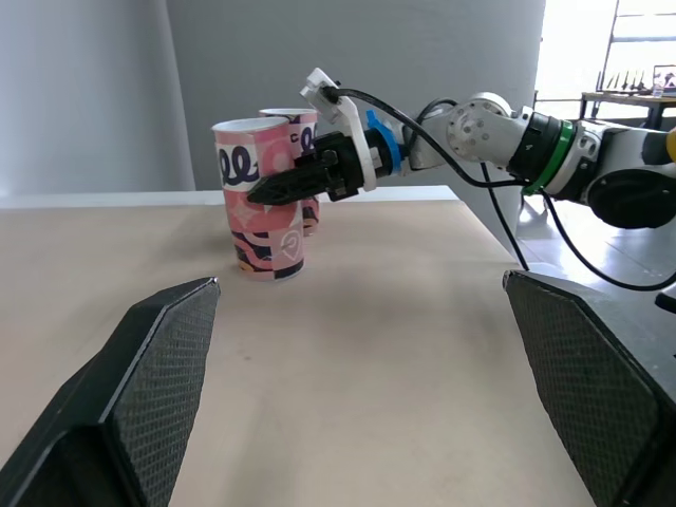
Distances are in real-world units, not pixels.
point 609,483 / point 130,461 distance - 0.07 metres.
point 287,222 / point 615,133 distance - 0.30 metres.
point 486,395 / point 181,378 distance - 0.23 metres.
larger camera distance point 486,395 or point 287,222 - Point 287,222.
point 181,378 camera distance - 0.08 metres.
